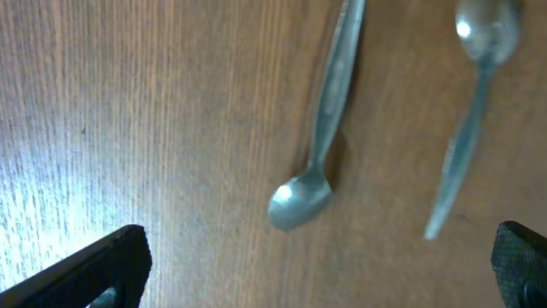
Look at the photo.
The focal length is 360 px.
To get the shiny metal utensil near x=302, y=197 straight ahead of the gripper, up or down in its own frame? down
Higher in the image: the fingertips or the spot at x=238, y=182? the spot at x=238, y=182
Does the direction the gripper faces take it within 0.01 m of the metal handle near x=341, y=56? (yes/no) no
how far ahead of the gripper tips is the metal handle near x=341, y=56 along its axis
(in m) around 0.086 m
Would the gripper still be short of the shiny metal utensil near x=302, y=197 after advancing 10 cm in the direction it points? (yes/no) no
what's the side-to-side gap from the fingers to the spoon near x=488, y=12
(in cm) right 7.6 cm
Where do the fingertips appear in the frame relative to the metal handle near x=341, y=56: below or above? below
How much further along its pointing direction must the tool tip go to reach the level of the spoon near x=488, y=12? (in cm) around 9.9 cm
